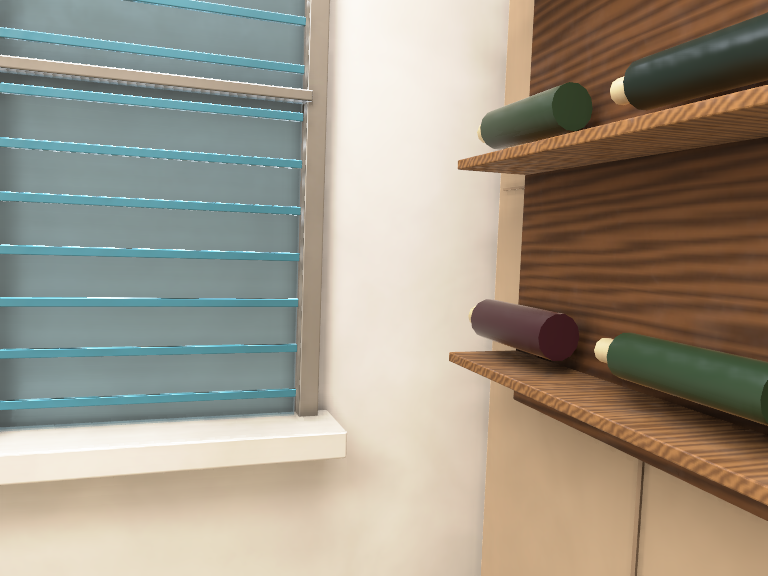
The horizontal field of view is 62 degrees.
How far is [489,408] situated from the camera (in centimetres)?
160.7

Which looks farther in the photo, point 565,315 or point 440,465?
point 440,465

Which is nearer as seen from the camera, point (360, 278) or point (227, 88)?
point (227, 88)

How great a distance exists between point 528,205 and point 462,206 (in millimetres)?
273

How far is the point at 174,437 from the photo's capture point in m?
1.277

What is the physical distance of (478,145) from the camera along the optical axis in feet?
5.251

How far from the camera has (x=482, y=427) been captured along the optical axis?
1.672 meters

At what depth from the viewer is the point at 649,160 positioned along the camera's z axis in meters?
1.015

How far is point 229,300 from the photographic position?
1365 mm

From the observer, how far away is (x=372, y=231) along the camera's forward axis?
5.016 feet

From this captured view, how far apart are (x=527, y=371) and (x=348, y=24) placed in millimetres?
888

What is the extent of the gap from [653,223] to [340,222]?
2.383ft

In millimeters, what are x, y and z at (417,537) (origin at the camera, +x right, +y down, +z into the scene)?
(86, 641, 1637)

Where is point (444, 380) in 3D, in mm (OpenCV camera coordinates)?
(154, 236, 1624)

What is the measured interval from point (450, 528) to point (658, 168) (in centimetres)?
108.6

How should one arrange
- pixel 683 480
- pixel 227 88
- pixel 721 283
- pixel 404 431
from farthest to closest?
pixel 404 431
pixel 227 88
pixel 683 480
pixel 721 283

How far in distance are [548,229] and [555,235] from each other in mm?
28

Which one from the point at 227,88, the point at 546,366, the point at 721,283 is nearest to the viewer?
the point at 721,283

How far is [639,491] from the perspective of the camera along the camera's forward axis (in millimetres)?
1092

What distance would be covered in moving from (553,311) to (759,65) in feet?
2.045

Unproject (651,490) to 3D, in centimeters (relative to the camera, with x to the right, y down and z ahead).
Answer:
(45.0, 34.1, 107.2)

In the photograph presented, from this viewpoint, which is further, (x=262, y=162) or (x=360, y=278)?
(x=360, y=278)

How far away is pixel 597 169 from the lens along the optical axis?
113.7 cm
